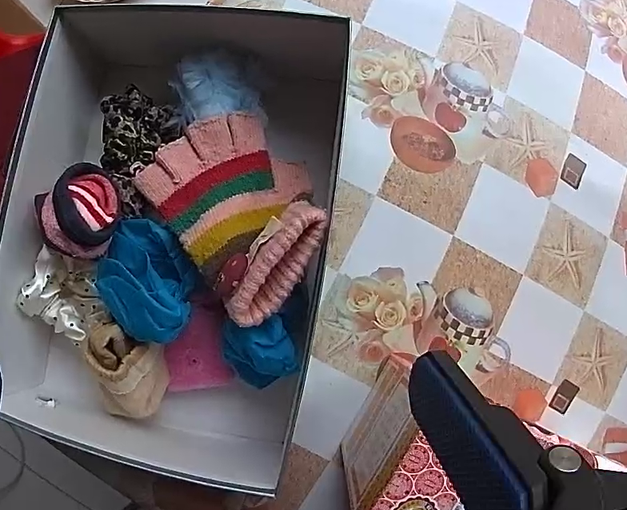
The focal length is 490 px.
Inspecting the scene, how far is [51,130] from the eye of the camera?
12.02 inches

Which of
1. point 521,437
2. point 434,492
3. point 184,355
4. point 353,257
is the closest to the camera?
point 521,437

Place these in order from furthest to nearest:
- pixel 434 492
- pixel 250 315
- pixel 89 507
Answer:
pixel 89 507 → pixel 250 315 → pixel 434 492

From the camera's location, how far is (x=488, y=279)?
14.18 inches

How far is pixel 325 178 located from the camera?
14.31 inches

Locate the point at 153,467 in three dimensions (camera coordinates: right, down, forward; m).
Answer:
(-0.087, 0.126, 0.258)

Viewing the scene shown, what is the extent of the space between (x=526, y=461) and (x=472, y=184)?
0.308 meters

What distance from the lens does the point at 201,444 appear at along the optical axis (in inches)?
12.64

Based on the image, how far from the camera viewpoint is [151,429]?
32.9 cm

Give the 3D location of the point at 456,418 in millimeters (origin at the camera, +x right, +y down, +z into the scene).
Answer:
(33, 36, 102)

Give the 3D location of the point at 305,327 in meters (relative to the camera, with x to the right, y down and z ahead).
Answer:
(-0.004, 0.044, 0.299)

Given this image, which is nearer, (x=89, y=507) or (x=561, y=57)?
(x=561, y=57)

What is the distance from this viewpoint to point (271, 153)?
36.4cm

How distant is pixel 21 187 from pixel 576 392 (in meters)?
0.444

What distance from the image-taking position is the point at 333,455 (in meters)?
0.351

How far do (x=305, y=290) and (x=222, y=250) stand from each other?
5.7 centimetres

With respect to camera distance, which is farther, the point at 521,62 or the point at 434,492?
the point at 521,62

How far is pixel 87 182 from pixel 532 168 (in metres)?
0.331

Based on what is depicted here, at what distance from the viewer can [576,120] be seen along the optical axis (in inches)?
14.48

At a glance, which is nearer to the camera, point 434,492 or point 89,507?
point 434,492

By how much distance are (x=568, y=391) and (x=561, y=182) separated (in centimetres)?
16.5

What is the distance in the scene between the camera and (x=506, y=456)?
8.5 centimetres

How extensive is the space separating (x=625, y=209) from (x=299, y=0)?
1.082 feet
